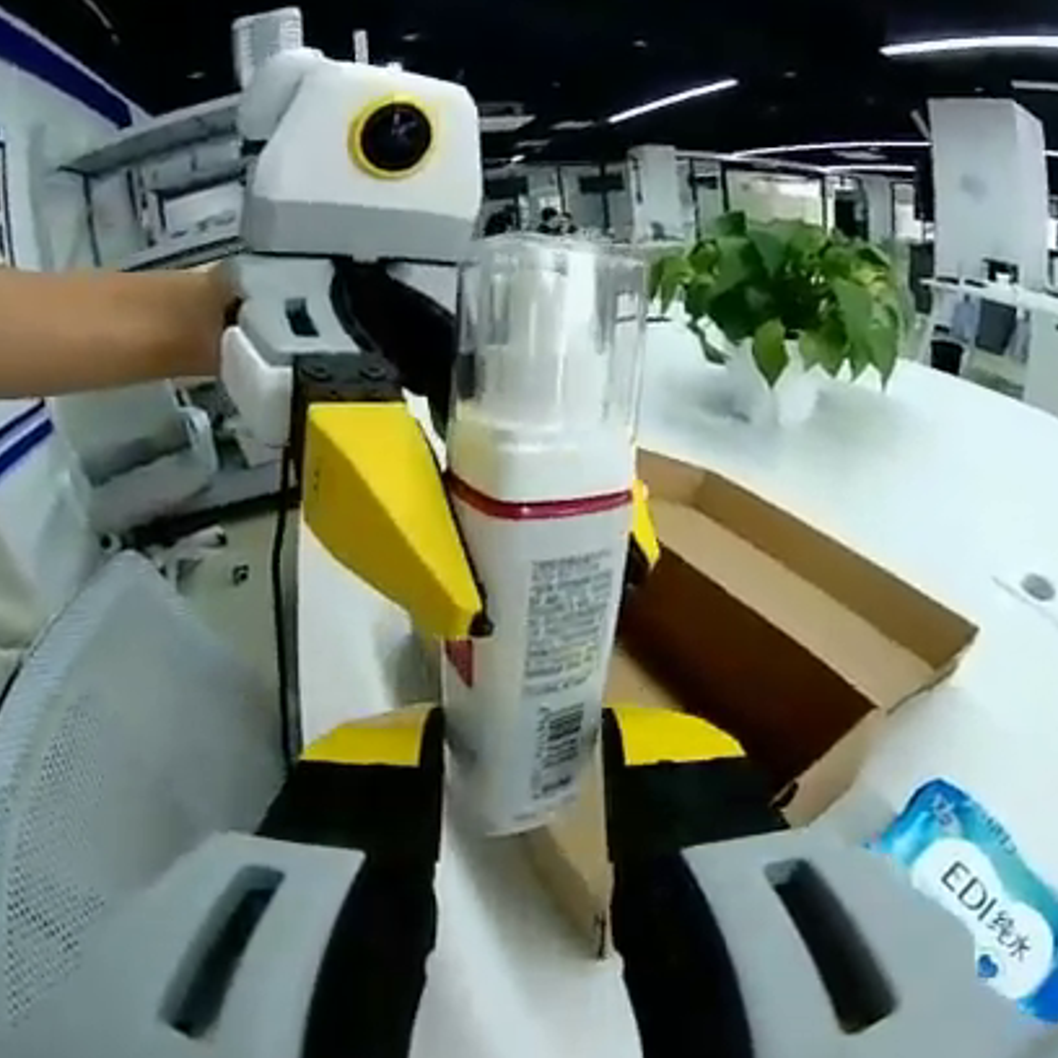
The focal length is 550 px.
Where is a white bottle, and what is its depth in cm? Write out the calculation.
Position in the image: (530, 610)
Endpoints: (464, 532), (627, 542)
Span in pixels = sqrt((627 - 464)^2 + (542 - 532)^2) = 163 px
Real span: about 2.6 cm
Depth = focal length * real span / span in pixels = 550 * 2.6 / 163 = 8.8 cm
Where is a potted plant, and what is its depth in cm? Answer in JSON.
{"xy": [776, 299], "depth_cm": 58.9}
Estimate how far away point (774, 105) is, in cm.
459.4
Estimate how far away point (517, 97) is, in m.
4.671
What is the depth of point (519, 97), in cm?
467.9
